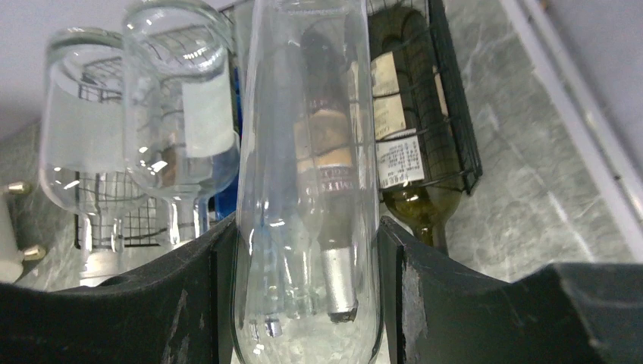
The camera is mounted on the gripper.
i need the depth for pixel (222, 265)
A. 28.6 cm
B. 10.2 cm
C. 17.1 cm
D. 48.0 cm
B
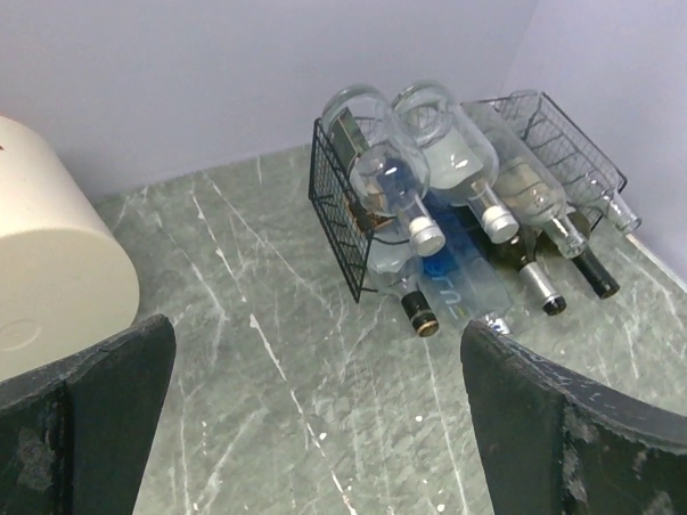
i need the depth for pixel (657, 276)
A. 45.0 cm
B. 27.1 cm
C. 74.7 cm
C
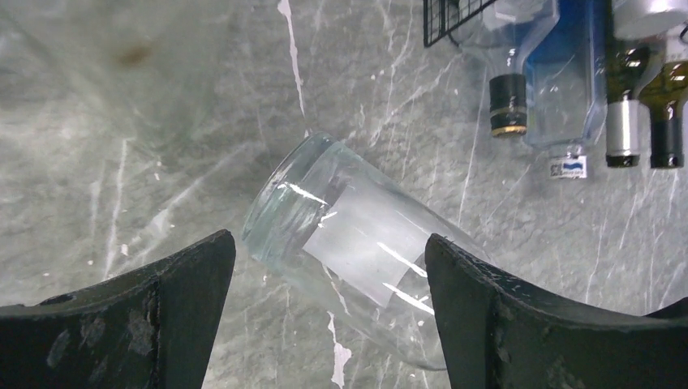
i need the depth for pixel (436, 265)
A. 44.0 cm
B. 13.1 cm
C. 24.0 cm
B
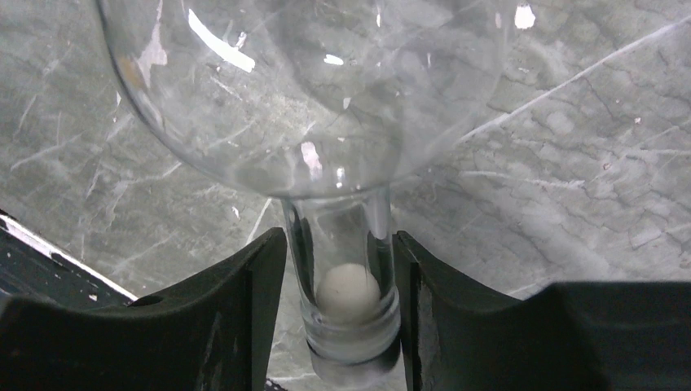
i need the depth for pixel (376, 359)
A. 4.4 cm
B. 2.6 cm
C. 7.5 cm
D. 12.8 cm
D
